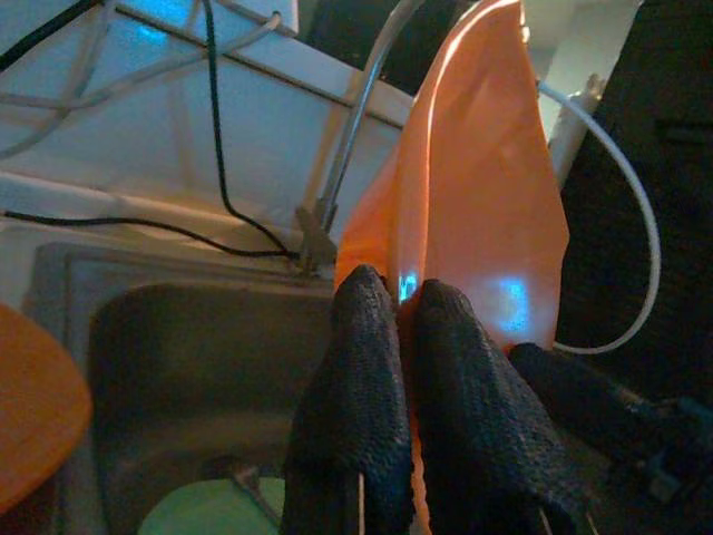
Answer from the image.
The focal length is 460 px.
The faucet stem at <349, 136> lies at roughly 48.8 centimetres from the camera.
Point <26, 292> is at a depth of 30.0 centimetres.
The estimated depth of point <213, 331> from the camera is 43.0 centimetres.
